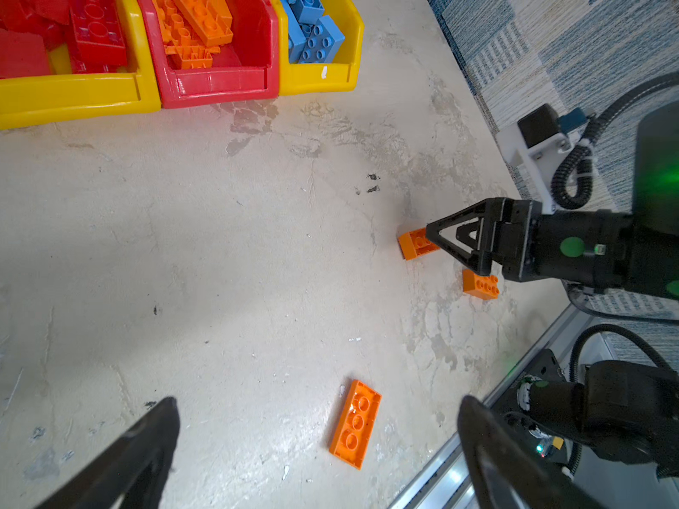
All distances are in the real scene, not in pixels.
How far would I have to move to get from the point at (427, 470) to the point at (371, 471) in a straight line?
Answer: approx. 7.4 cm
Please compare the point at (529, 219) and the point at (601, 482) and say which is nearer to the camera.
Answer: the point at (529, 219)
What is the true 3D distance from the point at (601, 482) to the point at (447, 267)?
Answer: approx. 37.2 cm
